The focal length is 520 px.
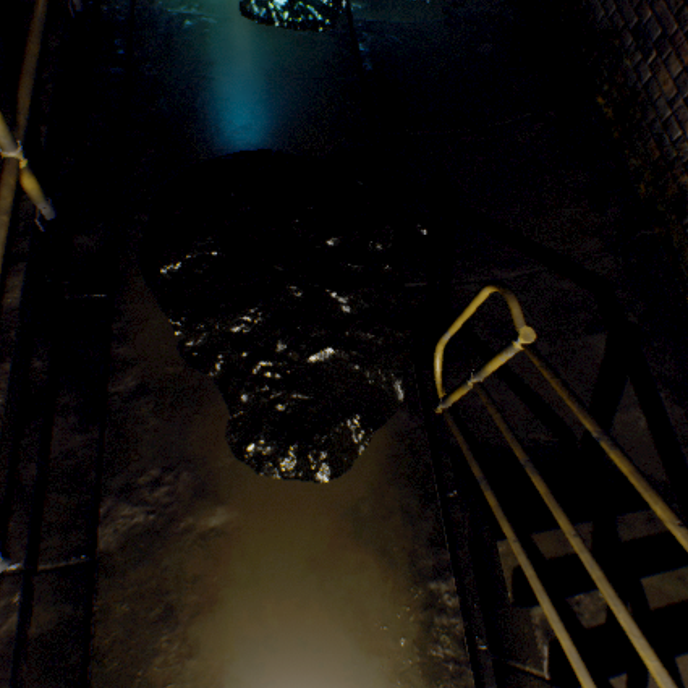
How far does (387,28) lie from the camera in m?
4.07

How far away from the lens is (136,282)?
3091 mm

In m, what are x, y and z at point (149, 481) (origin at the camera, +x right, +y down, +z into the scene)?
(-0.92, 0.64, 2.74)

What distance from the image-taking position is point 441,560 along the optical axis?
2794mm

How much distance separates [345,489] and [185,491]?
79cm

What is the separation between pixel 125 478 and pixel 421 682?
5.59 ft

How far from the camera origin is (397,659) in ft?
8.58

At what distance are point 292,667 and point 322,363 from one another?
1422 millimetres

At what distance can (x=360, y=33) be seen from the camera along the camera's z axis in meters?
4.01

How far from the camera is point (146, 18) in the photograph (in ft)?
12.6

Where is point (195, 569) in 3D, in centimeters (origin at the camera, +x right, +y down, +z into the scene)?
(-66, 102, 263)

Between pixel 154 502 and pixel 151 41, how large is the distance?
126 inches

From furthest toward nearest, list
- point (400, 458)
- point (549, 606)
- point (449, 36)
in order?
point (449, 36) → point (400, 458) → point (549, 606)

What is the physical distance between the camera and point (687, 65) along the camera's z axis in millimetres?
2559

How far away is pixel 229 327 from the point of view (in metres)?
2.99

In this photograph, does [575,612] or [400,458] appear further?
[400,458]

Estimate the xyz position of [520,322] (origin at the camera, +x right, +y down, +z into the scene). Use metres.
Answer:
(0.70, -0.09, 1.97)

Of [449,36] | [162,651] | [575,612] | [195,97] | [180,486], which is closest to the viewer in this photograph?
[575,612]

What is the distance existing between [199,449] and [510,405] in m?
1.71

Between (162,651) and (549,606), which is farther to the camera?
(162,651)

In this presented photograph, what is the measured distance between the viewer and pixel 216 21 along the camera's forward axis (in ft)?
13.0

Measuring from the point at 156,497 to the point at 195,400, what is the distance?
1.61ft

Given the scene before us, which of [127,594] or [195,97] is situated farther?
[195,97]
